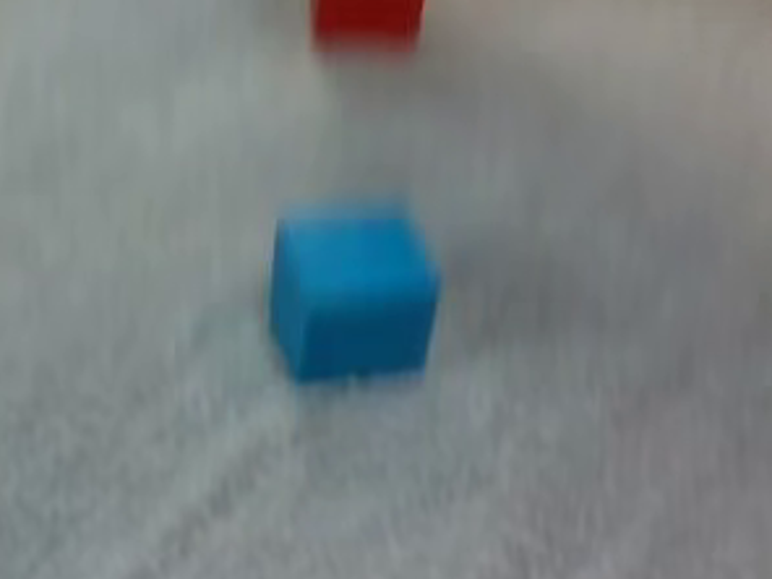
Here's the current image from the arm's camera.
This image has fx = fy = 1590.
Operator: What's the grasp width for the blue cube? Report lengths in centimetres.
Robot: 5.0 cm
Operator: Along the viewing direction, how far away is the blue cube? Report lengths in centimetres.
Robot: 43.9 cm
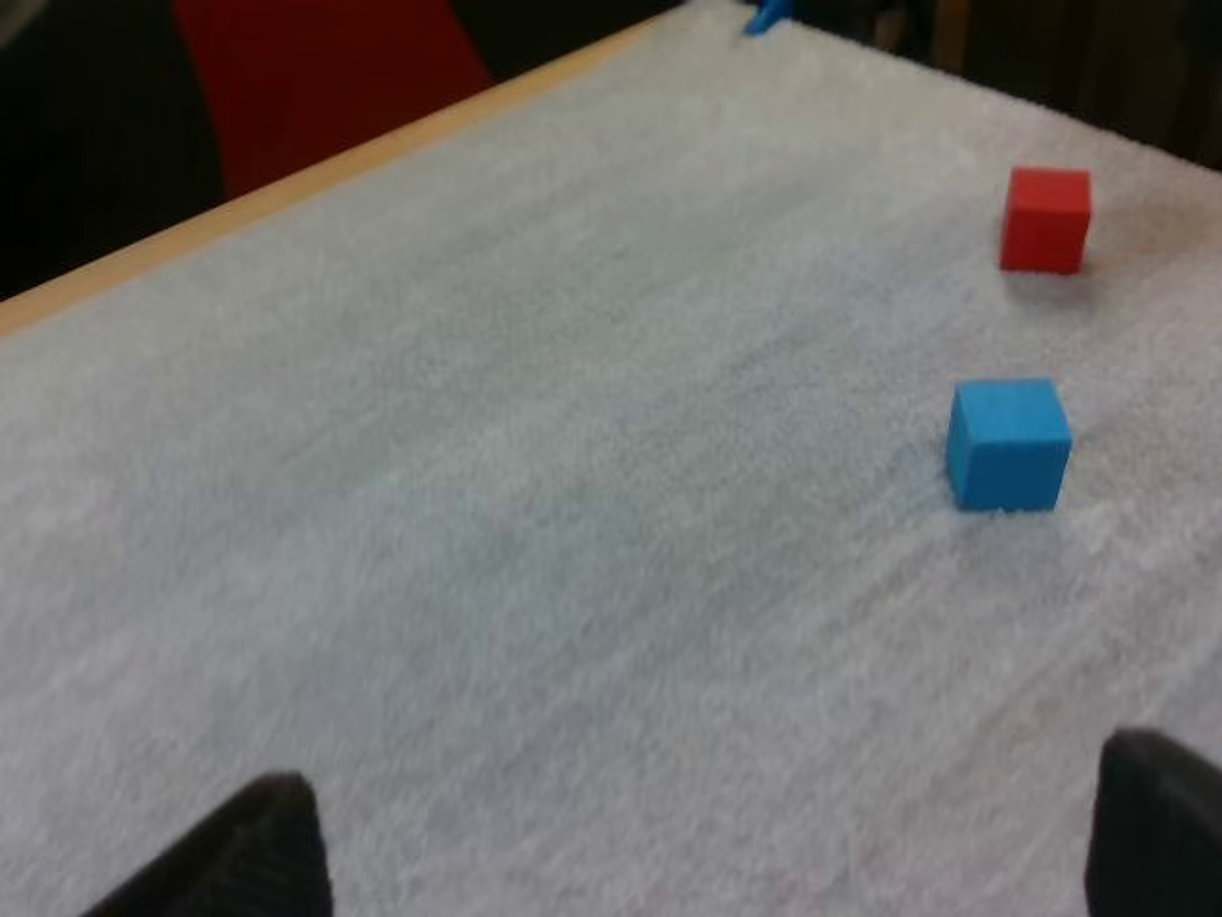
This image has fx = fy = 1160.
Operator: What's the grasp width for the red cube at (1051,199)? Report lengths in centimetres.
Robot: 3.9 cm
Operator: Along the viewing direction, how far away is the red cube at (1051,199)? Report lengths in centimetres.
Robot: 59.2 cm
